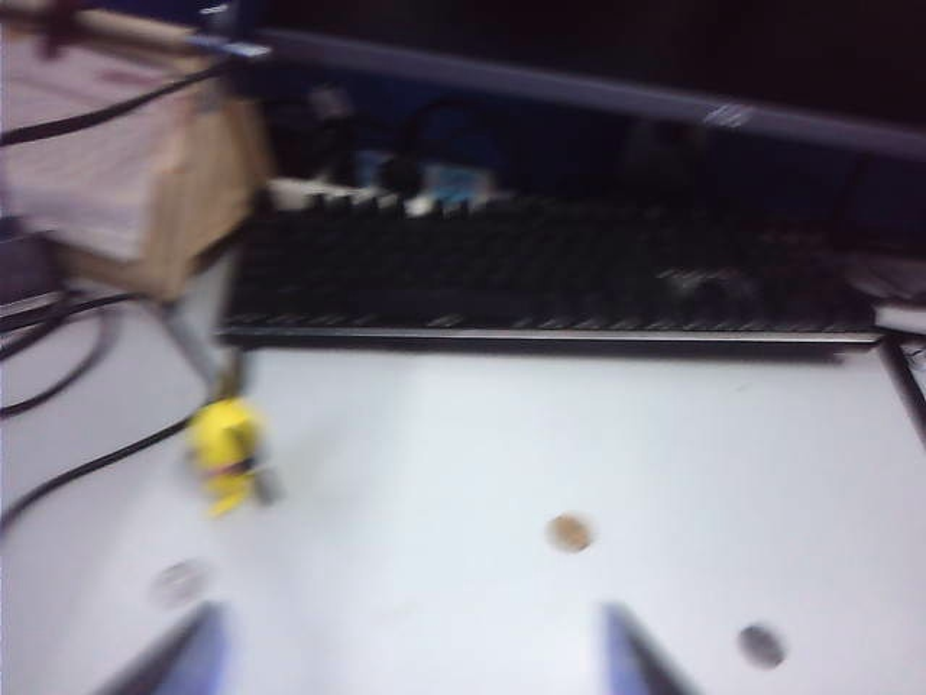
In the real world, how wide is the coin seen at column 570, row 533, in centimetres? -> Around 2.3 cm across.
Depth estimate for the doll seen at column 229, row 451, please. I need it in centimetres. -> The depth is 27.5 cm.
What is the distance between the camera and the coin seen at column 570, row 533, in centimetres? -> The coin seen at column 570, row 533 sits about 31.6 cm away.
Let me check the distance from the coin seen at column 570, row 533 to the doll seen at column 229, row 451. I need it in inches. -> It comes to 6.3 in.
